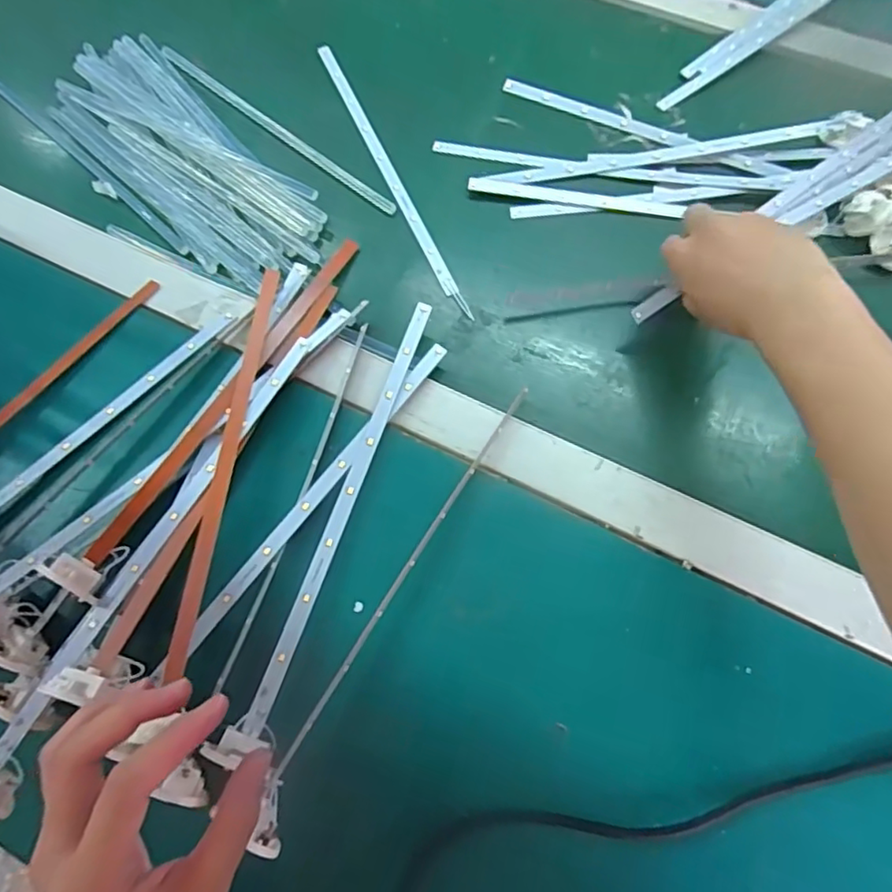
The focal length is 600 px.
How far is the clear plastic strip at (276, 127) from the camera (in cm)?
48.8
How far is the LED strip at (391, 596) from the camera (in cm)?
35.6
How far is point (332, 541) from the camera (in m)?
0.359
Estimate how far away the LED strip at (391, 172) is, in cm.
47.5
